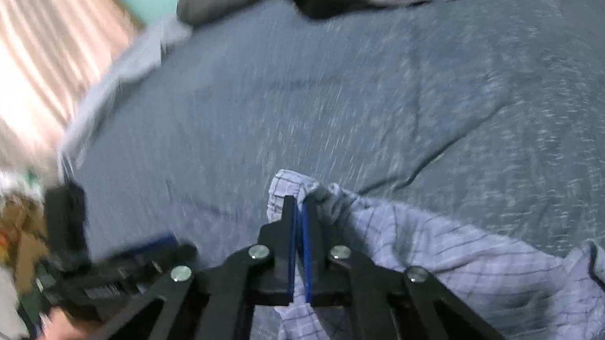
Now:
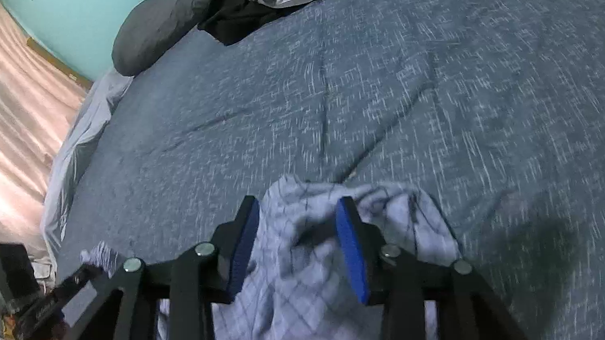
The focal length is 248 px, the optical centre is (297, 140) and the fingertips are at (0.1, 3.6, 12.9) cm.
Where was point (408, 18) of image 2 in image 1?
[494, 45]
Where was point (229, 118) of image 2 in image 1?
[315, 84]
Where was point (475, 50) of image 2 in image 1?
[545, 87]
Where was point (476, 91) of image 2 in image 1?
[542, 118]
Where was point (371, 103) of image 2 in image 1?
[460, 104]
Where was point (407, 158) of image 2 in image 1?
[485, 154]
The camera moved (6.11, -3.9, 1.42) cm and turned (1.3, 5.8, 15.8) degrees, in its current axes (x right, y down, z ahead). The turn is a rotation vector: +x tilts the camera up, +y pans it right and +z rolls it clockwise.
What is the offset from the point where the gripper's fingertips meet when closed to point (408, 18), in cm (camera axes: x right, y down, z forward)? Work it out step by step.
Match in image 1: (494, 45)
Lens distortion: too large to triangulate
Depth: about 24.1 cm
Right of the camera: about 12.8 cm
Down from the camera: about -14.2 cm
From the fingertips = (right, down, depth) - fingertips = (12.8, -14.2, 24.1) - (0.1, 3.6, 12.9) = (12.7, -17.8, 11.2) cm
If I closed now, would that point be between the fingertips? no
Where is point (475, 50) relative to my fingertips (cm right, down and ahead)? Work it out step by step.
Match in image 1: (545, 87)
Lens distortion: too large to triangulate
Depth: about 17.2 cm
Right of the camera: about 16.2 cm
Down from the camera: about -8.2 cm
From the fingertips = (right, down, depth) - fingertips = (16.2, -8.2, 17.2) - (0.1, 3.6, 12.9) = (16.1, -11.8, 4.3) cm
If I closed now, would that point be between the fingertips? no
